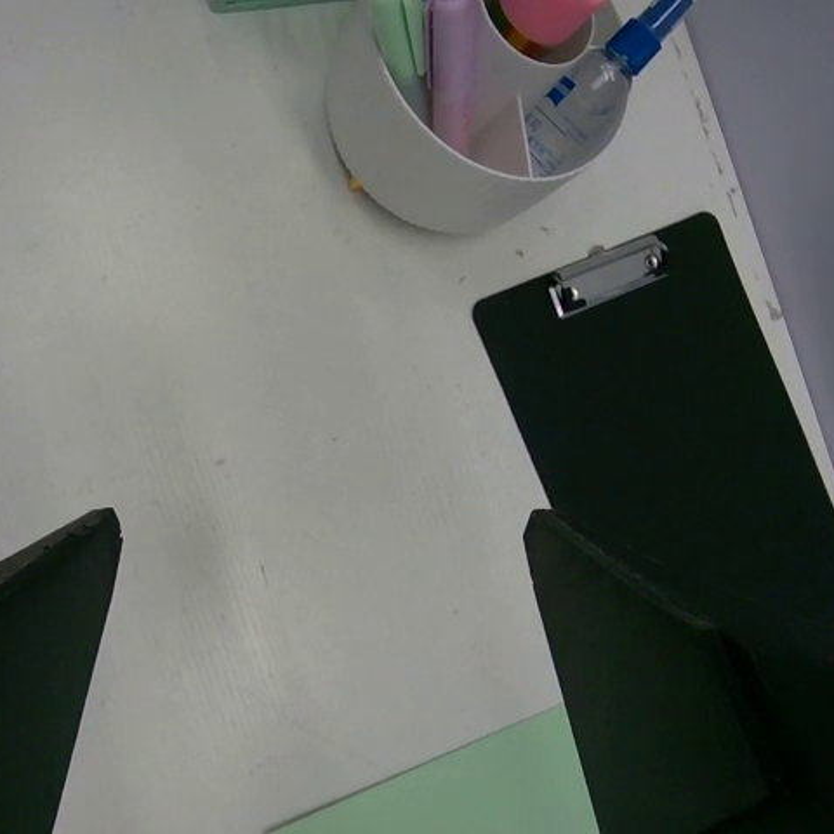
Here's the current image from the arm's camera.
Query: Which direction in the image should the black clipboard seen at 631,357 move to be in line with the gripper? Say right or left. Format: JSON
Result: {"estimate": "left"}
Query: As seen in the frame, on which horizontal side of the metal clip are the fingertips? Format: JSON
Result: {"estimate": "left"}
